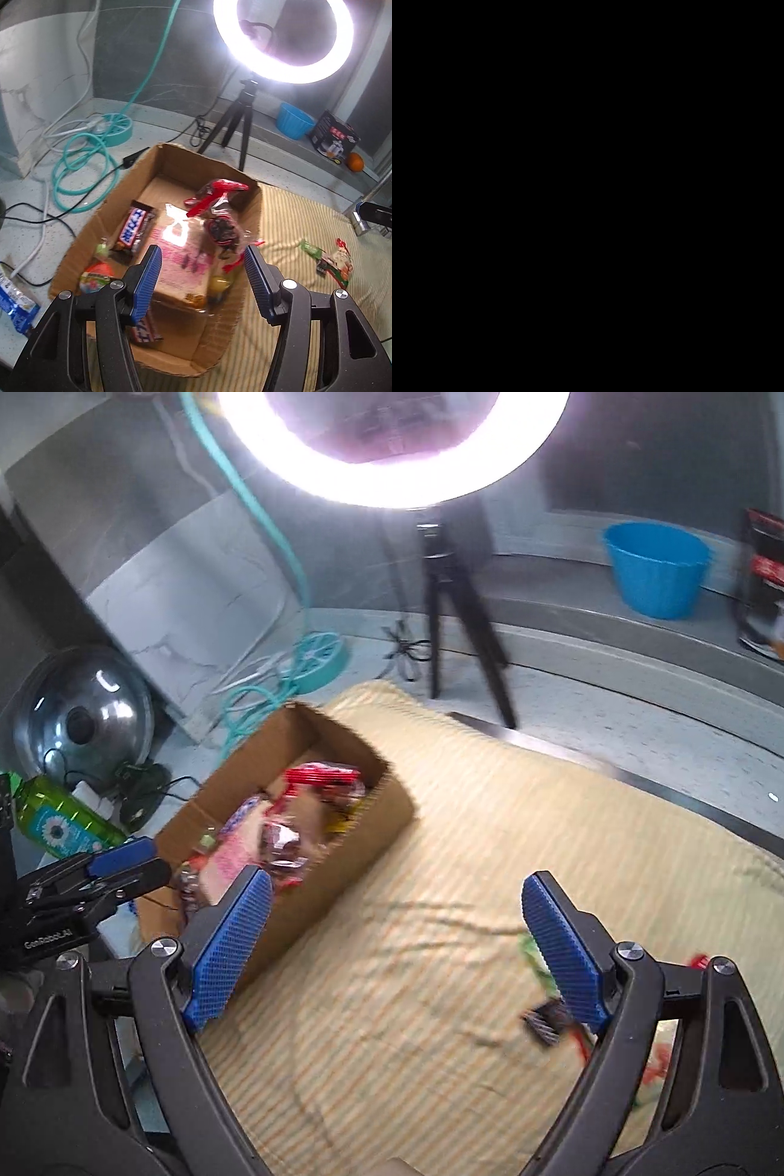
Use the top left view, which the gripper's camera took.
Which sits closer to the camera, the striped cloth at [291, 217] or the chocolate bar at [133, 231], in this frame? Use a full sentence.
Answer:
Of the chocolate bar at [133, 231] and the striped cloth at [291, 217], the one nearer the lens is the chocolate bar.
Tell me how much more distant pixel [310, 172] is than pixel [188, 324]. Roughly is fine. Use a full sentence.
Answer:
Behind pixel [188, 324], at a greater camera distance, sits pixel [310, 172], by 30cm.
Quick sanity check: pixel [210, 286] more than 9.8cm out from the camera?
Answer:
Yes
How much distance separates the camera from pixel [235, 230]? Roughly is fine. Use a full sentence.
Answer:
In camera coordinates, pixel [235, 230] has a depth of 19cm.
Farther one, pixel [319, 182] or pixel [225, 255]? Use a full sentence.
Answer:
Comparing how far pixel [319, 182] and pixel [225, 255] are from the camera, the farther is pixel [319, 182].
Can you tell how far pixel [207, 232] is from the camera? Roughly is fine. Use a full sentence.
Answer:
Pixel [207, 232] has a depth from the camera of 20cm.
